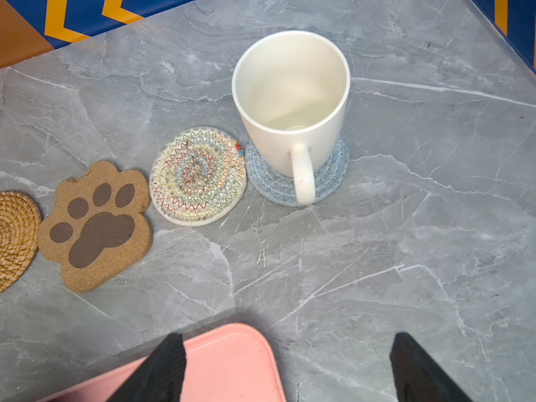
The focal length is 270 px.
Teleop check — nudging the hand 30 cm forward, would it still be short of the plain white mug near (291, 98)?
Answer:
No.
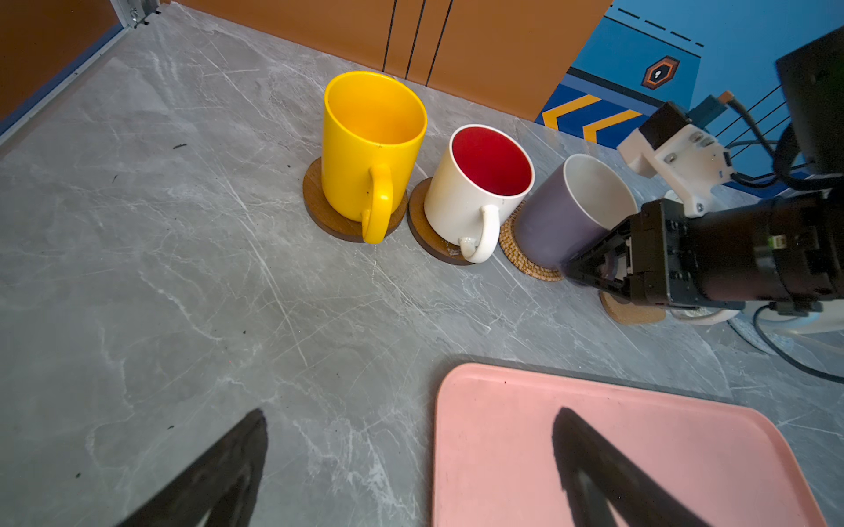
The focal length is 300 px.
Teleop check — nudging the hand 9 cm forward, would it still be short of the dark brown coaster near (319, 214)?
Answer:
Yes.
